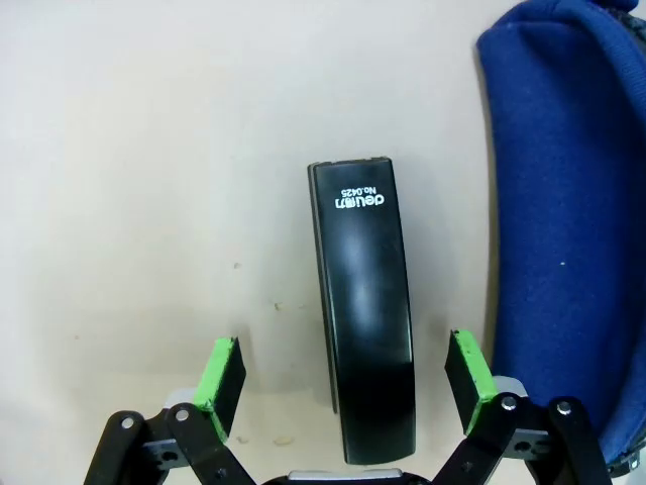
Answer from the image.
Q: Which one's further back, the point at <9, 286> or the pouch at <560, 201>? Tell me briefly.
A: The point at <9, 286> is deeper.
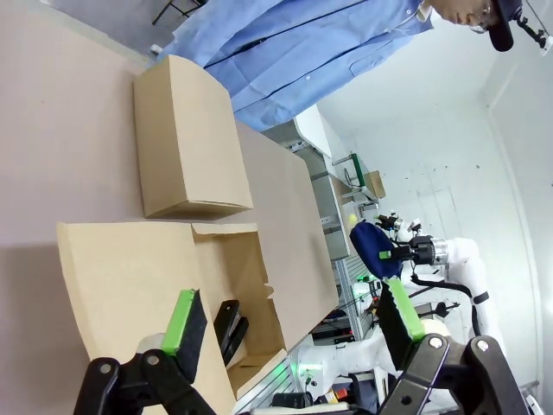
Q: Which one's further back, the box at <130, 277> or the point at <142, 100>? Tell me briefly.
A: The point at <142, 100> is deeper.
